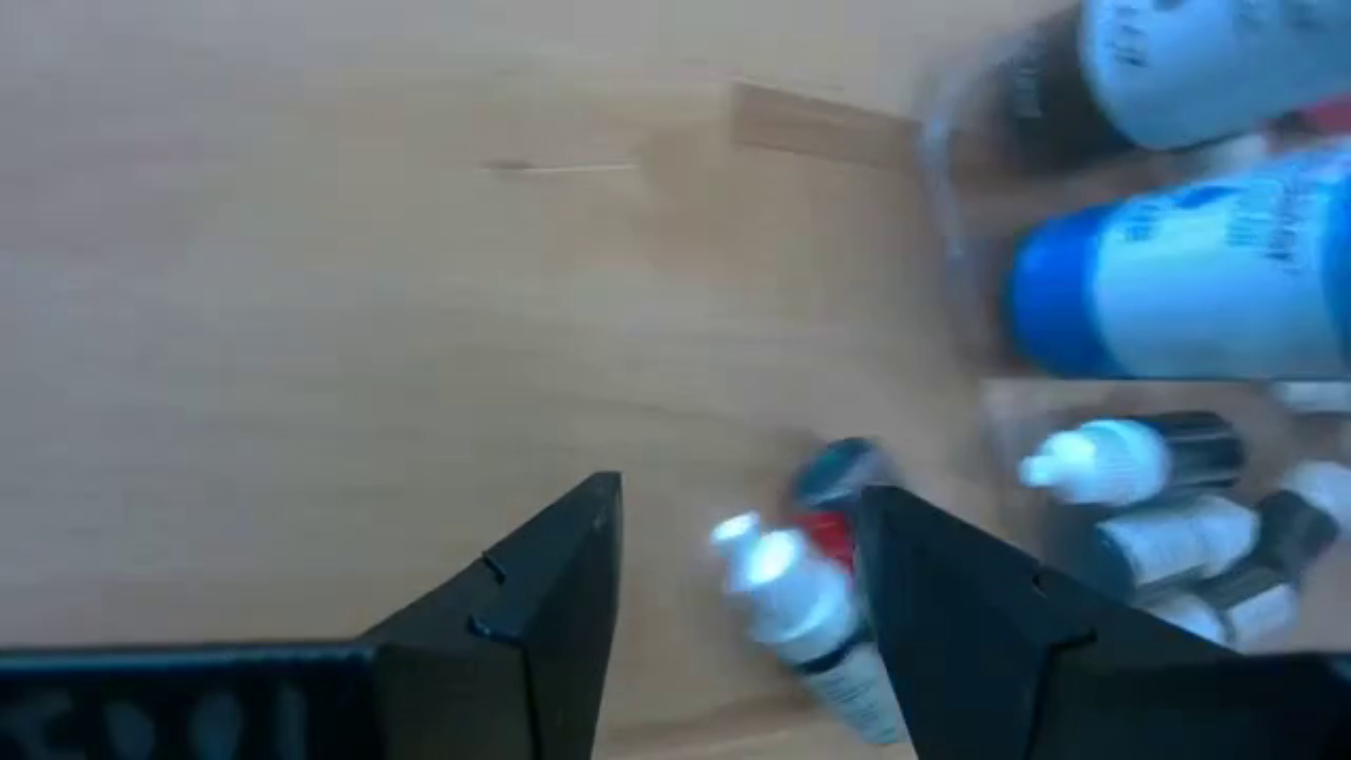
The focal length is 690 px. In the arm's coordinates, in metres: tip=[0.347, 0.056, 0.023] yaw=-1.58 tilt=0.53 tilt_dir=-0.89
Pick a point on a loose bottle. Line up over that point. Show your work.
Loose bottle: at (801, 602)
Where the gripper would land: (688, 488)
Offset right in the picture ≈ 0.016 m
Offset up in the picture ≈ -0.020 m
Picture right, in the arm's axes = (cos(yaw), sin(yaw)) = (cos(-1.58), sin(-1.58)) = (-0.009, -1.000)
Picture up, in the arm's axes = (-sin(yaw), cos(yaw)) = (1.000, -0.009)
Move = offset right × picture right + offset up × picture up = 0.016 × (-0.009, -1.000) + (-0.020) × (1.000, -0.009) = (-0.020, -0.016) m
New position = tip + move = (0.347, 0.056) + (-0.020, -0.016) = (0.327, 0.040) m
Distance to move = √((-0.020)² + (-0.016)²) = 0.026 m
Already lined up (within 0.02 m)? 0.026 ≥ 0.02, so no
